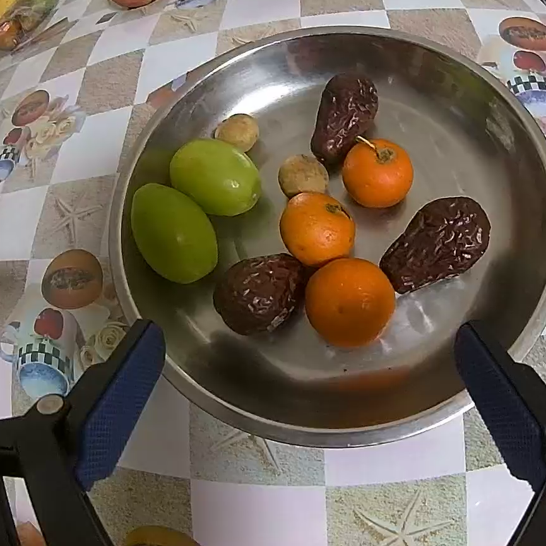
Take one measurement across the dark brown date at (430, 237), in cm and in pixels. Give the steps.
True size: about 3.4 cm
Edge pixels: (415, 214), (456, 274)
Size in the image = sqrt((456 - 415)^2 + (274 - 214)^2) = 73 px
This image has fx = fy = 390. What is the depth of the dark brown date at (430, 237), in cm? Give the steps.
Distance = focal length * true size / size in the image = 390 * 3.4 / 73 = 18.2 cm
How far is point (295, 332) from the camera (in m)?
0.188
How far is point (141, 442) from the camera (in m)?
0.167
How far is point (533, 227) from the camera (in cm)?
17.6
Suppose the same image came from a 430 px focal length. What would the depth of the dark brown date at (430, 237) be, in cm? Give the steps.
Distance = focal length * true size / size in the image = 430 * 3.4 / 73 = 20.0 cm
